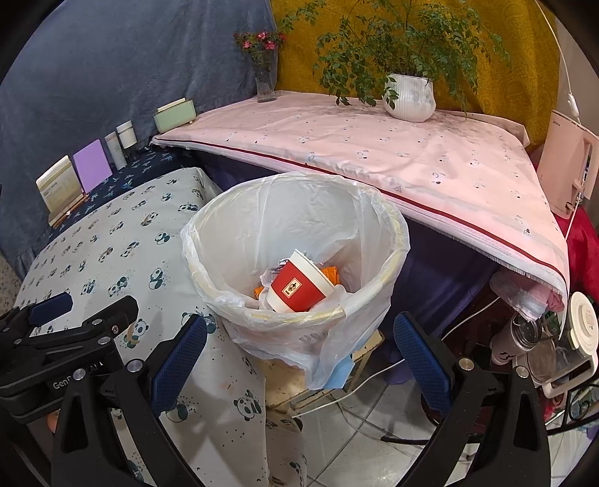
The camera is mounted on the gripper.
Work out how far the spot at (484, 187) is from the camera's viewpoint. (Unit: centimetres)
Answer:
About 25.8 cm
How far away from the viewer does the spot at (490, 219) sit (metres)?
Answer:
About 0.198 m
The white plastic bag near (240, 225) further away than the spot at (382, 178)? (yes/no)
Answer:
Yes
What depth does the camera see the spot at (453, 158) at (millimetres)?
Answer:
About 325 mm
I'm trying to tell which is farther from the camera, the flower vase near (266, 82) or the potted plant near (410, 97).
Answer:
The flower vase
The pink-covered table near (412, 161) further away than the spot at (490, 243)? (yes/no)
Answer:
Yes
